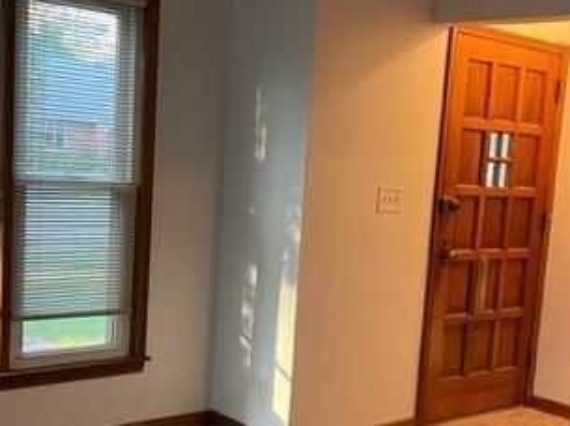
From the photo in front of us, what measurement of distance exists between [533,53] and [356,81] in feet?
4.02

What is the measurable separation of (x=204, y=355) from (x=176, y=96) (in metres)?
1.24

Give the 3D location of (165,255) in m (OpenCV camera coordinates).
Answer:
(-0.54, 0.19, 4.02)

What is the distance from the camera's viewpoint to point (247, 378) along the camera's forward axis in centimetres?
406

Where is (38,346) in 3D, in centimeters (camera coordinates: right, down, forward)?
(-104, 57, 372)

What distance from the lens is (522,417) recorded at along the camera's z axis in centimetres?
468

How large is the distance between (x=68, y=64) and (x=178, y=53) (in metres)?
0.53

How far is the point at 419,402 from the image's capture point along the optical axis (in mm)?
4346

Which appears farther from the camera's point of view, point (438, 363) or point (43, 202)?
point (438, 363)

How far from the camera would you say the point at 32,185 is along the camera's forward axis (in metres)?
3.59

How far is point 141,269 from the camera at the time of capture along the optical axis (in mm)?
3929

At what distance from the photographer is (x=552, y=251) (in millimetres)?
4831

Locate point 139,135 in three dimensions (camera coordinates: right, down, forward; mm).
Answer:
(-630, -332, 3865)

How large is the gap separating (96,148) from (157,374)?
42.7 inches

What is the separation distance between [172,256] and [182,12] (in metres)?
1.08

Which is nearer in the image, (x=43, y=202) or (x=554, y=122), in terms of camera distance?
(x=43, y=202)

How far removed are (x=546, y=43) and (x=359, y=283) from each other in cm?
167

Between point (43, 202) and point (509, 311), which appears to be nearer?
point (43, 202)

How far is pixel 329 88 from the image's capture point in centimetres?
377

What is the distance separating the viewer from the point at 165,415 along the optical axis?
4.11m

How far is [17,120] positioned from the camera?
3520 millimetres
